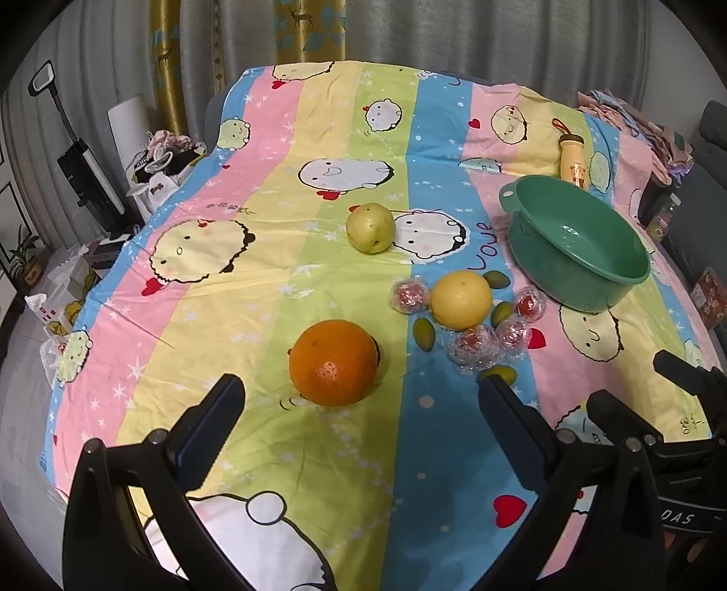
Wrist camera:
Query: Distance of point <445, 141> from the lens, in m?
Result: 0.510 m
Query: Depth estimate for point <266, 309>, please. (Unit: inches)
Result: 10.1 in
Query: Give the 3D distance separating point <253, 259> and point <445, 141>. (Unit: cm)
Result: 46.7 cm
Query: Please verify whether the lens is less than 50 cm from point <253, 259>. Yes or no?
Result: Yes
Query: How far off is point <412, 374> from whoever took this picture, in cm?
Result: 21.4 cm
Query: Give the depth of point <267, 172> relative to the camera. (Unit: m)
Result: 0.459 m
